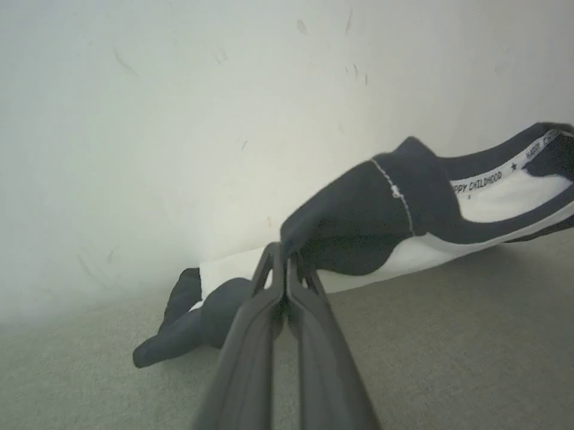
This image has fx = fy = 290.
1. What's the camera's distance to the garment @ (369, 202) in centimetres? Answer in JSON.
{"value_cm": 10.7}
2. What is the distance between the camera and the white wall @ (153, 119) in centimetres? Answer in JSON.
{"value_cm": 33.4}
3. Compare the surface at (383, 80) with the surface at (113, 388): which one is closer to the camera? Answer in JSON.
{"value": "surface at (113, 388)"}
4. Depth reading at the surface at (172, 257) in centimetres? Answer in JSON.
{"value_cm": 43.5}
5. Could you check if the surface at (104, 276) is closer to the camera than 20 cm? Answer in JSON.
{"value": false}
